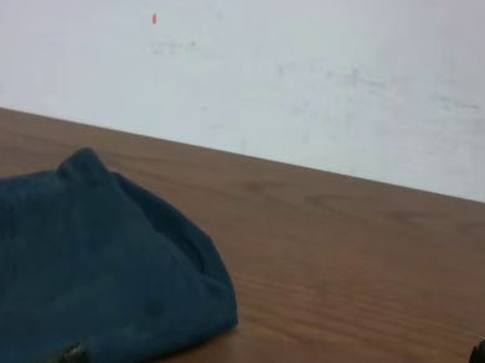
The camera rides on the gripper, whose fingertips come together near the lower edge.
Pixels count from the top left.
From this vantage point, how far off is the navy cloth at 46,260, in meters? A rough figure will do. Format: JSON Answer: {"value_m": 0.31}
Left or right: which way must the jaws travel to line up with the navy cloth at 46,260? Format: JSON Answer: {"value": "left"}
